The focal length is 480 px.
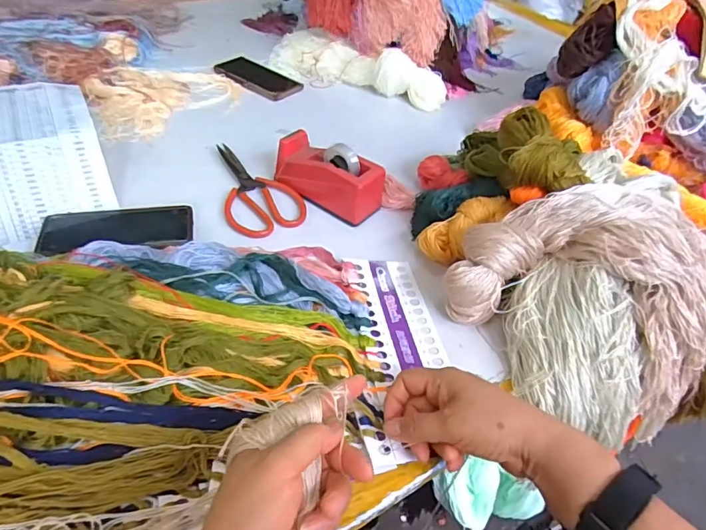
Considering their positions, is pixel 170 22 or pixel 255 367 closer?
pixel 255 367

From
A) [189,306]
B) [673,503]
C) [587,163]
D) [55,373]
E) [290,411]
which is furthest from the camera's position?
[673,503]

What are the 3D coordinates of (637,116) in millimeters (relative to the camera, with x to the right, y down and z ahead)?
(394, -205, 666)

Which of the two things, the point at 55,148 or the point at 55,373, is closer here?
the point at 55,373

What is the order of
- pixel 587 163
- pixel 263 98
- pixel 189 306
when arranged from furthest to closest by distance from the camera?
1. pixel 263 98
2. pixel 587 163
3. pixel 189 306

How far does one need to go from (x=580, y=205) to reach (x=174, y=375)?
41.8 centimetres

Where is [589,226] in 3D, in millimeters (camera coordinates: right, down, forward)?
(234, -38, 478)

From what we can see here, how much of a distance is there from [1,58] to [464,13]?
2.691ft

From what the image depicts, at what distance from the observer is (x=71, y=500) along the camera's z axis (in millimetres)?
357

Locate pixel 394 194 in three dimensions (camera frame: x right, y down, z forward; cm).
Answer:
(5.8, -9.7, 66.7)

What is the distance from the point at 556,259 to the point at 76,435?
1.524 ft

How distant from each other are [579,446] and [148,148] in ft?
2.182

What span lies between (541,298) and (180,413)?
36.2cm

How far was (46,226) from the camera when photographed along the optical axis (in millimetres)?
563

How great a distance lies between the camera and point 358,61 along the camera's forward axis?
904mm

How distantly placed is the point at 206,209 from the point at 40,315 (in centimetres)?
26.1

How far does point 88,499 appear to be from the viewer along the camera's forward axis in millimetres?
360

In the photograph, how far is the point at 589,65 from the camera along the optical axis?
0.680 metres

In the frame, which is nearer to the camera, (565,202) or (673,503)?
(565,202)

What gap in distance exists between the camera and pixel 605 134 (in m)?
0.686

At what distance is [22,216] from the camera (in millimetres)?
564

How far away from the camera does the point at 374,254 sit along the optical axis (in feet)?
1.992

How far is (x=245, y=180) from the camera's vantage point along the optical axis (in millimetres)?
667
